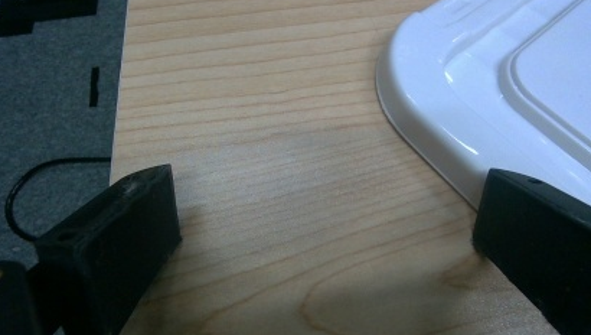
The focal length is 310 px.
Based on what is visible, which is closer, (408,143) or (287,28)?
(408,143)

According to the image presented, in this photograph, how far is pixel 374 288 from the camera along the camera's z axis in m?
0.093

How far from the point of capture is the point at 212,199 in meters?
0.105

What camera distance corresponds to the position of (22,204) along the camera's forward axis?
756 millimetres

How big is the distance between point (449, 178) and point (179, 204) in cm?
9.1

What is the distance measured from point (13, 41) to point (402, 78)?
4.307 ft

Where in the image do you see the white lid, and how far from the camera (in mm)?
(498, 90), 114 mm

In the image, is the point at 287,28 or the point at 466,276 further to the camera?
the point at 287,28

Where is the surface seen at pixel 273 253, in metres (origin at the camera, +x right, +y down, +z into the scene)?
(-0.007, 0.027, 0.097)

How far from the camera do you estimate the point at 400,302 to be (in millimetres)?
91

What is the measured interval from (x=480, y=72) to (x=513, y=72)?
0.011m

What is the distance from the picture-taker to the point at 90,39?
0.977 m

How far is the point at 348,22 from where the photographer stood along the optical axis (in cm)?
13.9

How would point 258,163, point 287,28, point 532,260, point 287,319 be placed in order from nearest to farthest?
point 532,260, point 287,319, point 258,163, point 287,28

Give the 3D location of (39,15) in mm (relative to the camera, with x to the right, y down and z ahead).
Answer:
(-837, -498, 1023)

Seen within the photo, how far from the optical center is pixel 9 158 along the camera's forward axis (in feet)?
2.649

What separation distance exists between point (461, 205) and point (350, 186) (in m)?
0.037

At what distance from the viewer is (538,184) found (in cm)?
7.4
